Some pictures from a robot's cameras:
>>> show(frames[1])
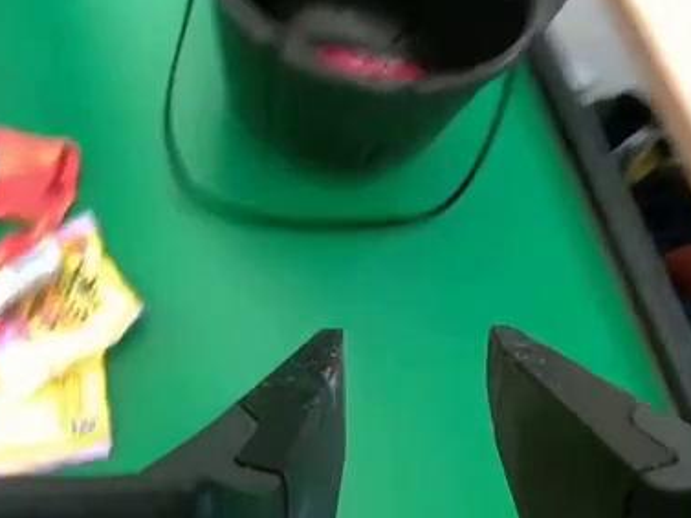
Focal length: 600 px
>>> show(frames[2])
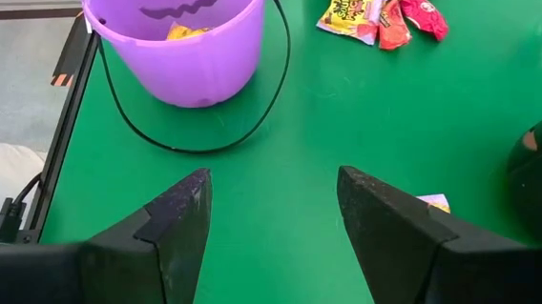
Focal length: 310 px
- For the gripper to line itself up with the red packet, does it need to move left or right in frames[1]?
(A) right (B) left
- B
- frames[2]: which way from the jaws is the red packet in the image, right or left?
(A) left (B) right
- B
